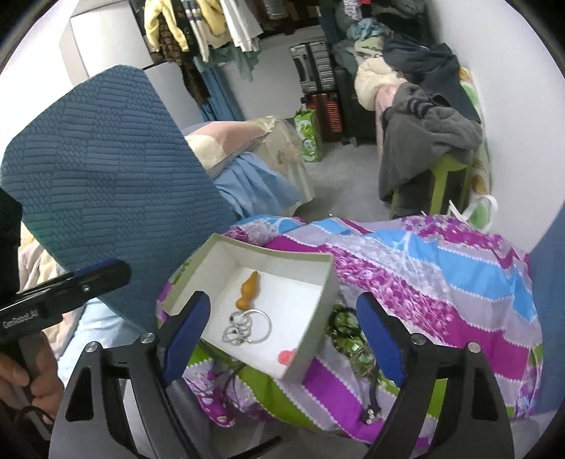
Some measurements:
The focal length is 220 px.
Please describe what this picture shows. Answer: A black gripper is held over an open white box containing a few small items, which rests on a colourful patterned cloth in a cluttered room with clothes and luggage in the background.
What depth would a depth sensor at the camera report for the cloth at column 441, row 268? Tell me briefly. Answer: The cloth at column 441, row 268 lies at roughly 309 millimeters from the camera.
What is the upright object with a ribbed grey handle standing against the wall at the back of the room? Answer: A suitcase
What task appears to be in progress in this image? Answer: Small items appear to be being moved between the patterned cloth and the open box with a gripper.
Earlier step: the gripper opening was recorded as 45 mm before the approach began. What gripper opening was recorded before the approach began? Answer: The recorded gripper opening was 45 mm.
